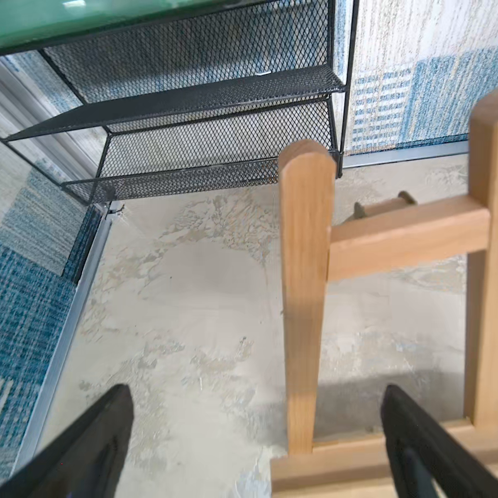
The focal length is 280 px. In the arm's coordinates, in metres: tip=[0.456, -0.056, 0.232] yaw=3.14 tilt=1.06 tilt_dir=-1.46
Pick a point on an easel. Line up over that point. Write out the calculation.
Easel: pixel (486, 223)
Where the gripper would land: (291, 417)
Gap right in the picture ≈ 0.096 m
Gap up in the picture ≈ 0.059 m
Picture right, in the arm's axes = (cos(yaw), sin(yaw)) = (cos(3.14), sin(3.14)) = (-1.000, 0.002)
Picture up, in the arm's axes = (-sin(yaw), cos(yaw)) = (-0.002, -1.000)
Move = gap right * picture right + gap up * picture up = 0.096 * (-1.000, 0.002) + 0.059 * (-0.002, -1.000) = (-0.096, -0.059) m
New position = tip + move = (0.456, -0.056) + (-0.096, -0.059) = (0.360, -0.115) m
Distance to move = sqrt((-0.096)^2 + (-0.059)^2) = 0.113 m
Already lined up (within 0.02 m)? 0.113 >= 0.02, so no
